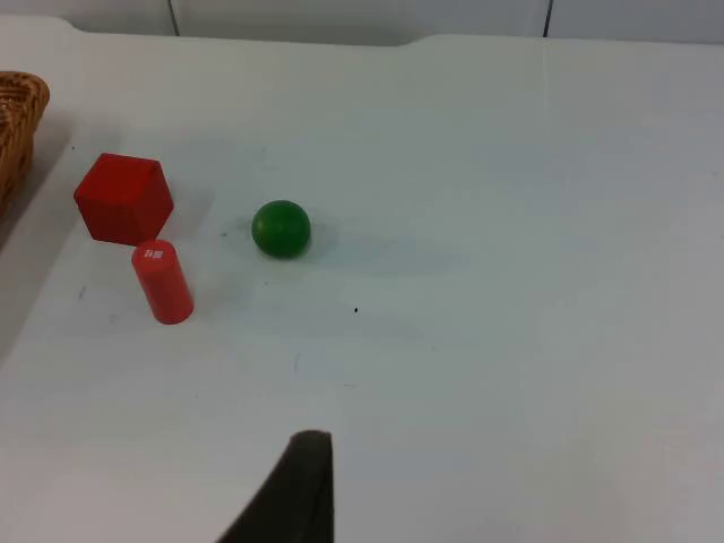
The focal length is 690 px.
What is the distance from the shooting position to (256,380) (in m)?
0.460

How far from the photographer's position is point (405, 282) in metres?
0.512

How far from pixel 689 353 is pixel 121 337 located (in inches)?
15.29

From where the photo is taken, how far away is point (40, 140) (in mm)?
630

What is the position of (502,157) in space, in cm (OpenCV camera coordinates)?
(12.4, -11.6, 60.2)

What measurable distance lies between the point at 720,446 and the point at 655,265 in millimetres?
149

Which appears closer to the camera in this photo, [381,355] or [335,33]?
[381,355]

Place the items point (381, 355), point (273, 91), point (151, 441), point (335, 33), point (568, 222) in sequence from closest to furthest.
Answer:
point (151, 441)
point (381, 355)
point (568, 222)
point (273, 91)
point (335, 33)

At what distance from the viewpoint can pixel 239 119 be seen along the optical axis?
64.5cm

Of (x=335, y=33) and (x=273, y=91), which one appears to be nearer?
(x=273, y=91)

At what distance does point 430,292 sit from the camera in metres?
0.505

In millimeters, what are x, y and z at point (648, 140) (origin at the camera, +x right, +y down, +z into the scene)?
(253, -132, 612)

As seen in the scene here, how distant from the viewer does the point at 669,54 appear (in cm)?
69.7

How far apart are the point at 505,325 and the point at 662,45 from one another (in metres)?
0.408

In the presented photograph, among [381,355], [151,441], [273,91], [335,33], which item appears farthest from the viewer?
[335,33]

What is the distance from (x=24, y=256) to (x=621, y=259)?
457 millimetres

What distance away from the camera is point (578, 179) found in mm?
581

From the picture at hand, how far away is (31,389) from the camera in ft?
1.509

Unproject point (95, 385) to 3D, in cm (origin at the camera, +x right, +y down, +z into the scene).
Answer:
(-17.6, 6.3, 46.1)

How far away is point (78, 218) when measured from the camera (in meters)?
0.563

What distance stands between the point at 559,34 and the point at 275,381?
19.65 inches

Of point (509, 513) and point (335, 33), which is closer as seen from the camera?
point (509, 513)

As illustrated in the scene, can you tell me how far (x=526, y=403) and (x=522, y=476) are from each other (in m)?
0.051
